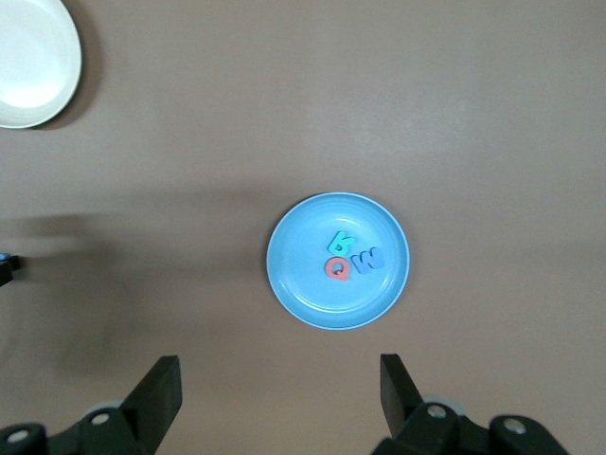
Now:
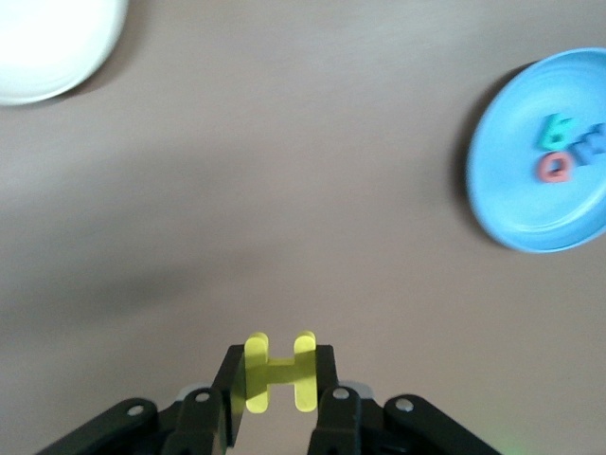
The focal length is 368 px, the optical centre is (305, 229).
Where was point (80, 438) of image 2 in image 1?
on the gripper
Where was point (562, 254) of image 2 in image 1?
[344, 335]
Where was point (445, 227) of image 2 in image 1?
[256, 288]
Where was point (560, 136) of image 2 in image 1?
[342, 247]
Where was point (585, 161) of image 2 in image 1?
[360, 270]
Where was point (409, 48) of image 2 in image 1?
[248, 163]
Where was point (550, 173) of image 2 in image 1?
[334, 272]
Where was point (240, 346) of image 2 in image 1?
on the gripper
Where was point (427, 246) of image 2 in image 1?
[241, 298]
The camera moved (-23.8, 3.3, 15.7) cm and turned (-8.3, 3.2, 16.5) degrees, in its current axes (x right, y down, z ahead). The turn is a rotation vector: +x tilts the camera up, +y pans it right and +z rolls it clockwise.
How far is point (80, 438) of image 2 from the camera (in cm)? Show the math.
Same point in image 1: it moves with the camera, so can't triangulate
Estimated depth ≈ 9.5 cm
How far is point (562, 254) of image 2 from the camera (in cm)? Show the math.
Same point in image 1: (344, 335)
Lens distortion: small
With the camera's turn undone = (344, 335) rotated by (8.3, -3.2, -16.5) degrees = (343, 268)
Disparity in x = 343 − 562 = -219 px
Pixels from centre = 343 − 305 = 38 px
Depth = (focal length × move right − pixels from centre × move ahead) ÷ disparity = (368 × (-23.8) − 38 × 15.7) ÷ (-219) = (-8758.4 − 596.6) ÷ (-219) = -9355 ÷ (-219) = 42.7 cm
